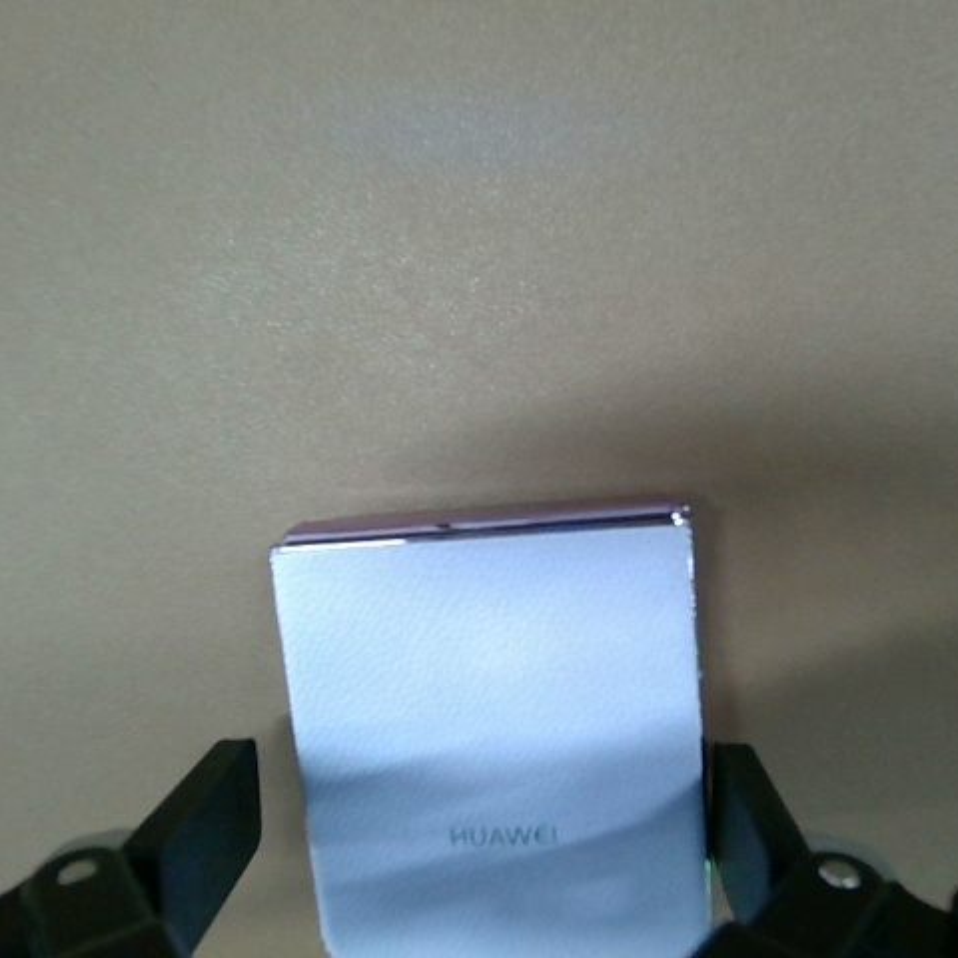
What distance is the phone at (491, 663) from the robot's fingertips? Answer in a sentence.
From the end effector fingertips to the phone at (491, 663) it is 4.0 centimetres.
